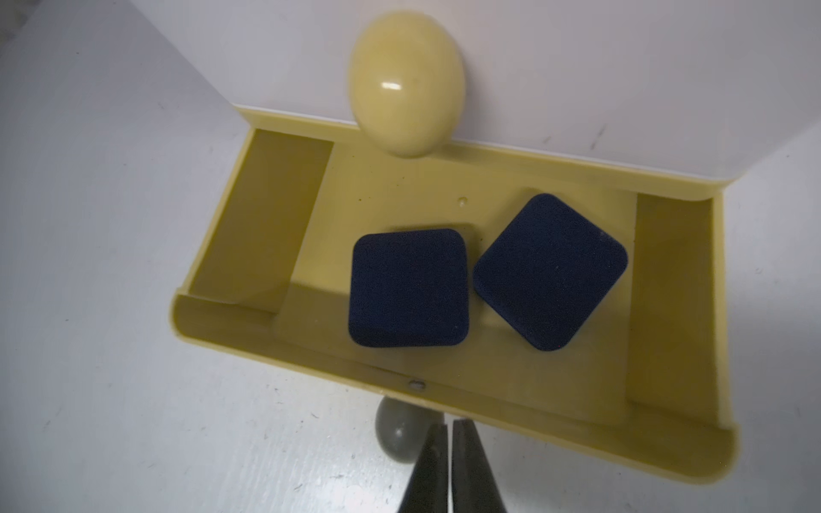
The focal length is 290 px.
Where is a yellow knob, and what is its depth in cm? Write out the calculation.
Position in the image: (406, 73)
Edge pixels: (348, 84), (464, 84)
Size in pixels = 464 - 348 = 116 px
Physical size: about 2.8 cm
Distance from the camera = focal length * physical size / size in pixels = 290 * 2.8 / 116 = 7.0 cm
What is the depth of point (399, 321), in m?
0.141
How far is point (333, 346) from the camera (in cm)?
16.6
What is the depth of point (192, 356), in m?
0.179
